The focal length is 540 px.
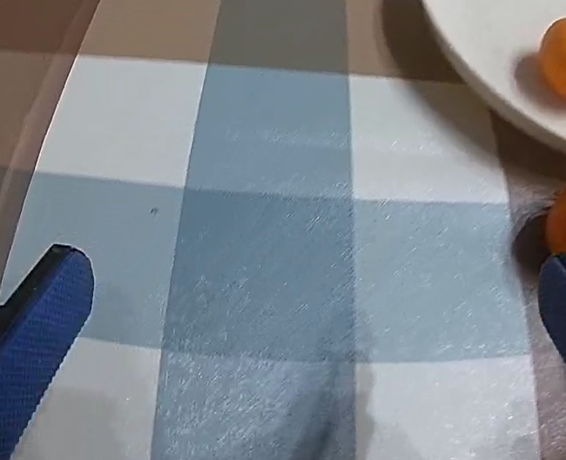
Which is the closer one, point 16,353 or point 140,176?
point 16,353

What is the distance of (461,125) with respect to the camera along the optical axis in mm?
226

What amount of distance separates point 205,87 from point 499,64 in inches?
5.62

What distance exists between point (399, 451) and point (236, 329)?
2.75 inches

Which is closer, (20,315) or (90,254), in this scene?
(20,315)

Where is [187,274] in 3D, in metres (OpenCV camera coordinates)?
(-0.034, 0.017, 0.193)

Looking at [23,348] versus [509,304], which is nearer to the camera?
[23,348]

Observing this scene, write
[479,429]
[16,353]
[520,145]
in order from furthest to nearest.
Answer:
[520,145], [479,429], [16,353]

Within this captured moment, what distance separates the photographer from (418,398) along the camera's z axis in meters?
0.177

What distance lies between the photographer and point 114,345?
0.180m

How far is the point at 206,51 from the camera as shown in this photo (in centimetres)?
23.9

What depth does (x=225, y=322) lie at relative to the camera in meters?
0.186

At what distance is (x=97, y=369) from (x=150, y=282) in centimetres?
3.8

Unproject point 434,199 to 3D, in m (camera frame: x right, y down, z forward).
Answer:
(0.061, -0.011, 0.210)

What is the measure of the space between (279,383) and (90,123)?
0.434ft

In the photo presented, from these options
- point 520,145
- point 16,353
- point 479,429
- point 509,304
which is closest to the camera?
point 16,353

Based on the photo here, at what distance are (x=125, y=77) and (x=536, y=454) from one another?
9.05 inches

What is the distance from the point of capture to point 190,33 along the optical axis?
0.244 m

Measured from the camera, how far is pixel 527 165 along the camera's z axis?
0.218 meters

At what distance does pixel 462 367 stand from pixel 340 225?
7.1 centimetres

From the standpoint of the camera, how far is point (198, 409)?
173 millimetres

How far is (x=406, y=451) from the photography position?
0.169 m

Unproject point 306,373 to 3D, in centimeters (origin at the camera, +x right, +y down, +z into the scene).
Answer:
(0.8, 5.0, 18.0)
